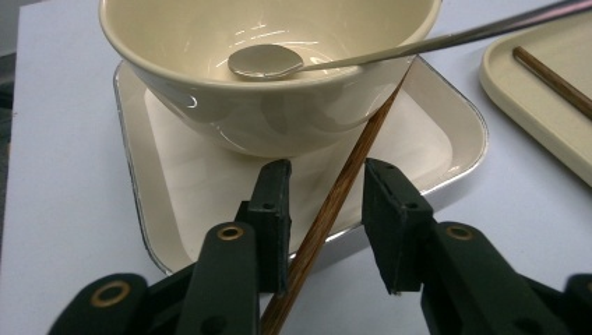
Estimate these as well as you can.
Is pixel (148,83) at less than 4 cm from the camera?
No.
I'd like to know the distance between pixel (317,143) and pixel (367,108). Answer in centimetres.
The Euclidean distance from pixel (317,143) to pixel (367,108) measures 2.2 cm.
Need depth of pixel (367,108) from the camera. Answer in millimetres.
The camera sees pixel (367,108) at a depth of 106 mm.
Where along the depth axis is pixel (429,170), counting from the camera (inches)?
The distance between the lens and pixel (429,170) is 5.5 in.
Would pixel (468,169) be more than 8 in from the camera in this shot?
No.
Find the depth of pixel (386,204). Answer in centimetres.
The depth of pixel (386,204) is 7.6 cm.
